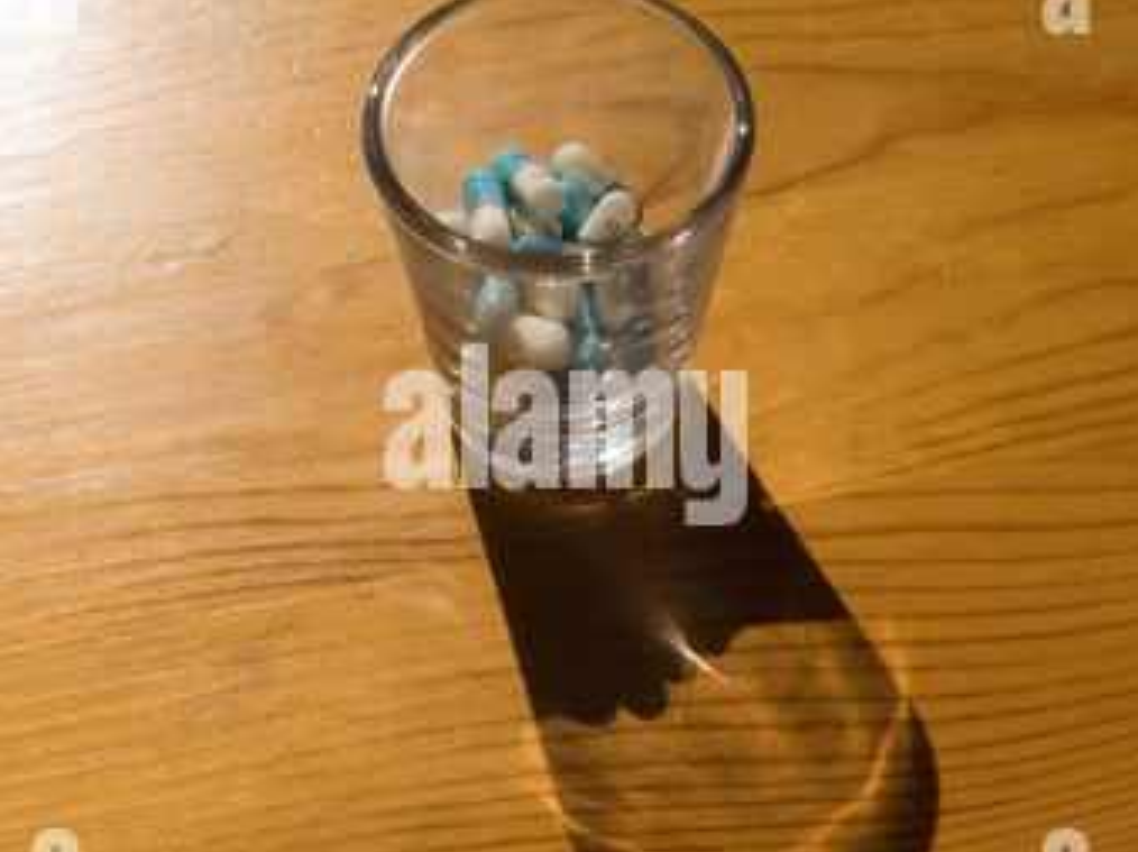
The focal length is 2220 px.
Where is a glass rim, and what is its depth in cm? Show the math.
Position in the image: (567, 257)
Edges: (361, 139), (752, 146)
Apparent size = sqrt((752 - 361)**2 + (146 - 139)**2) = 391 px
Real size ~ 7.0 cm
Depth = focal length * real size / apparent size = 2220 * 7.0 / 391 = 39.7 cm
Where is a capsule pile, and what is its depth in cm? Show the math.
Position in the image: (550, 230)
Edges: (526, 153), (577, 368)
Apparent size = sqrt((577 - 526)**2 + (368 - 153)**2) = 221 px
Real size ~ 4.3 cm
Depth = focal length * real size / apparent size = 2220 * 4.3 / 221 = 43.2 cm
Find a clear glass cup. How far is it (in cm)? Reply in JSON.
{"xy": [543, 106], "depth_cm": 45.7}
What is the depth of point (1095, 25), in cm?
51.1
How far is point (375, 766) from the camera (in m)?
0.429
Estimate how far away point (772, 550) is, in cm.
44.7
